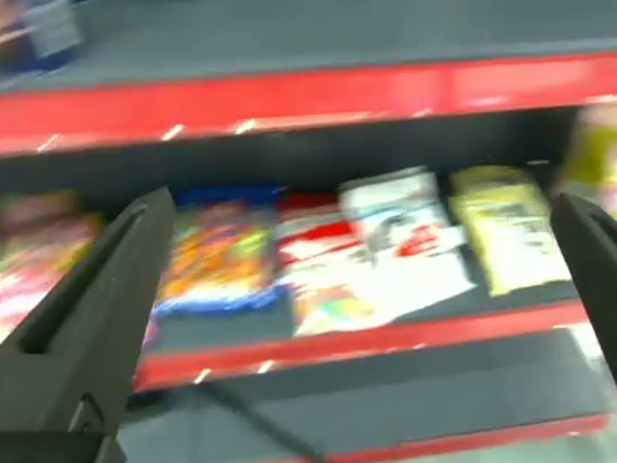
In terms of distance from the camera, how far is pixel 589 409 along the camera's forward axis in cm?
98.7

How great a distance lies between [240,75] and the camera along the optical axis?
37.3 cm

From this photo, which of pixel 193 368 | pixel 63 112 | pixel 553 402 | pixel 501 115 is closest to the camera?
pixel 63 112

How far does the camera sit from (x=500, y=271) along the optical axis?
2.372 ft

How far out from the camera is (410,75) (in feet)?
1.25

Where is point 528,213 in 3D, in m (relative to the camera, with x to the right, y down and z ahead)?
(0.364, -0.029, 0.788)

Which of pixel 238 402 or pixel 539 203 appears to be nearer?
pixel 539 203

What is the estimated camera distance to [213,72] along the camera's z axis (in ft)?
1.22

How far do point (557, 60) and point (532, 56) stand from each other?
0.88 inches

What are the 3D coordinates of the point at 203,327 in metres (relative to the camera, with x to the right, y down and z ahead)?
(-0.149, 0.136, 0.691)

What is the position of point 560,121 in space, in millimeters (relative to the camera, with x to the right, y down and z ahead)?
(440, -192, 825)

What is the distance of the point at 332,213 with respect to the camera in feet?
2.62

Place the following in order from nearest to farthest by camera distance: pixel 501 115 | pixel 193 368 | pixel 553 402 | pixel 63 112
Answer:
pixel 63 112 < pixel 193 368 < pixel 501 115 < pixel 553 402

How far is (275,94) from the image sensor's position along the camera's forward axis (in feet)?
1.24

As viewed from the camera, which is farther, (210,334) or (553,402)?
(553,402)

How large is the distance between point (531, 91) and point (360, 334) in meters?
0.41

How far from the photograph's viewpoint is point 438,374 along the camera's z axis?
1.04 meters

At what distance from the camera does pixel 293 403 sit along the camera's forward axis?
100.9 centimetres

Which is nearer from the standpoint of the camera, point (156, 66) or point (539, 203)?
point (156, 66)

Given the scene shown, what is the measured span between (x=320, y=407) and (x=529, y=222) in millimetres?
554

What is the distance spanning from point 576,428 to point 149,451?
0.88 metres

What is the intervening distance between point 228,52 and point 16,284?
52.8 cm

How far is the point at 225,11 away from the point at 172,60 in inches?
4.01
